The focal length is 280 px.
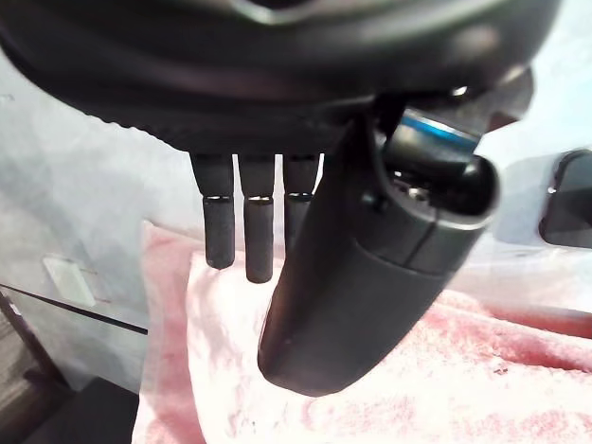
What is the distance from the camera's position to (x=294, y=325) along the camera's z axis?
0.246ft

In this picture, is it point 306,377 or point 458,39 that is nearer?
point 458,39

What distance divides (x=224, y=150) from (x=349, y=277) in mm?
52

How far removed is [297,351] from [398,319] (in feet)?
0.106

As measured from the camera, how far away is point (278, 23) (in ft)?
0.138

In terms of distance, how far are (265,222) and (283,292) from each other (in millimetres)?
73

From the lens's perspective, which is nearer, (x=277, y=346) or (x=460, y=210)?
(x=460, y=210)

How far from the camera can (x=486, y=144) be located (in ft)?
0.566

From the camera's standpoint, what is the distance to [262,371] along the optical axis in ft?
0.315

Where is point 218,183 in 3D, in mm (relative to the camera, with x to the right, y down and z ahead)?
(-36, -18, 133)

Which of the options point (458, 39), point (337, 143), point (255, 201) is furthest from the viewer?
point (255, 201)

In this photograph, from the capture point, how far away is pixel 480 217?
4.5 cm

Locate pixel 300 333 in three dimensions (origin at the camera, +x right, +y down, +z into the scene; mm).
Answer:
(1, 30, 74)

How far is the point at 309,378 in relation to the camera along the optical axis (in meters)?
0.085

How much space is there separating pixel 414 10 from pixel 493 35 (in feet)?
0.038

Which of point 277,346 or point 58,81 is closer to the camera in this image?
point 58,81

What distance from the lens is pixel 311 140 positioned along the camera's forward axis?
0.074 metres

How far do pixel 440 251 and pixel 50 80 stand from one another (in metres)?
0.078

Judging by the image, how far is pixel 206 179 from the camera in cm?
13.1

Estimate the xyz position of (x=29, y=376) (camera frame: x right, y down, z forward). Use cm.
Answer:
(-70.1, 40.7, 72.8)

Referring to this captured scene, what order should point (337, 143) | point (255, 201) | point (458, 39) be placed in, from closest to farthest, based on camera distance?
point (458, 39) → point (337, 143) → point (255, 201)

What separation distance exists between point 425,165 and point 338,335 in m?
0.043

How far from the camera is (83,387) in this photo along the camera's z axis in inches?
24.70
